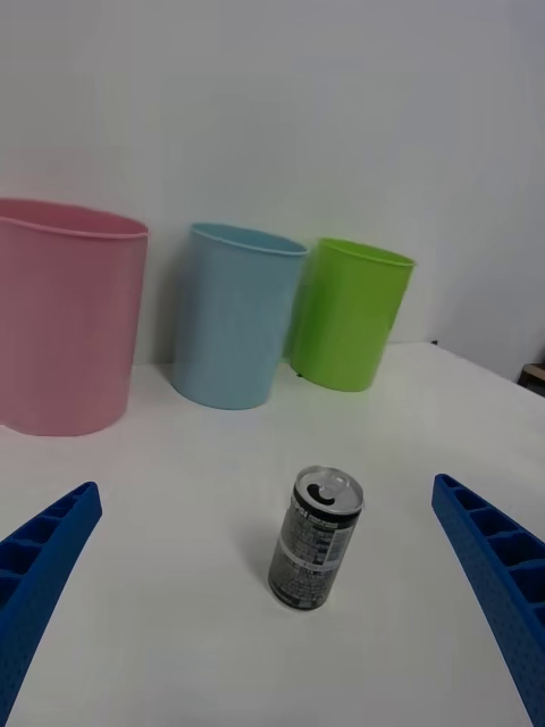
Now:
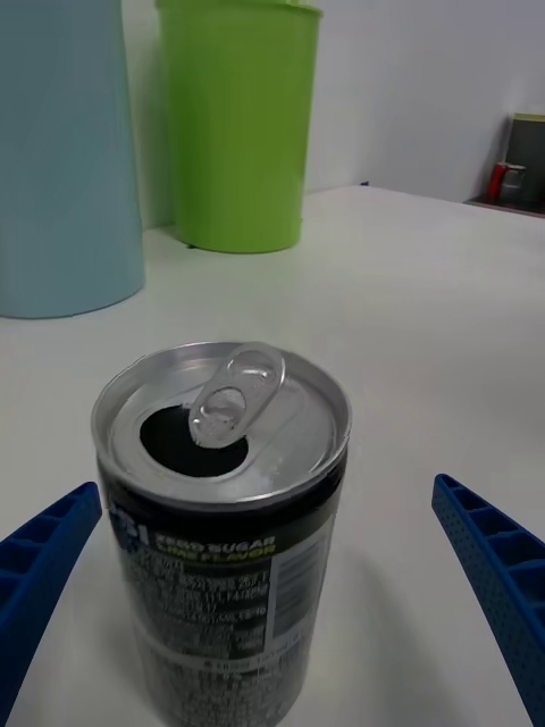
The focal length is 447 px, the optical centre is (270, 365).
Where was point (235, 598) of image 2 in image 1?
[322, 539]
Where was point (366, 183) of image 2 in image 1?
[435, 342]
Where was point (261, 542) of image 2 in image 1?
[334, 524]
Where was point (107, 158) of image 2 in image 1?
[276, 335]
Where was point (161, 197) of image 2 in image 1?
[288, 335]
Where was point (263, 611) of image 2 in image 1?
[327, 548]
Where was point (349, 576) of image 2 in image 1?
[352, 574]
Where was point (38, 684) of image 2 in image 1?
[230, 569]
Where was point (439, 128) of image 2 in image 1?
[509, 308]
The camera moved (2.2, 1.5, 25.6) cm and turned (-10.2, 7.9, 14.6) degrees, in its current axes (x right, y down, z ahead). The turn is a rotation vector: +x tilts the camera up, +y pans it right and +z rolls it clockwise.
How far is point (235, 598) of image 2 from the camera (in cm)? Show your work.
Match in image 1: (322, 539)
Lens distortion: small
Corrected for the turn = (322, 539) rotated by (10.2, -7.9, -14.6) degrees = (289, 442)
Shift in y = 442 - 598 = -156 px
Pixels from centre = 442 - 365 = 77 px
Depth = (focal length × move down - pixels from centre × move ahead) / shift = (447 × 1.5 - 77 × 25.6) / (-156) = (670.5 - 1971.2) / (-156) = -1300.7 / (-156) = 8.3 cm
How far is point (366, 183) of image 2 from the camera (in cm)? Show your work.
Match in image 1: (435, 342)
Lens distortion: small
Corrected for the turn = (435, 342) rotated by (10.2, -7.9, -14.6) degrees = (352, 230)
Shift in y = 230 - 183 = 47 px
Pixels from centre = 230 - 365 = -135 px
Depth = (focal length × move down - pixels from centre × move ahead) / shift = (447 × 1.5 - (-135) × 25.6) / 47 = (670.5 - (-3456)) / 47 = 4126.5 / 47 = 87.8 cm
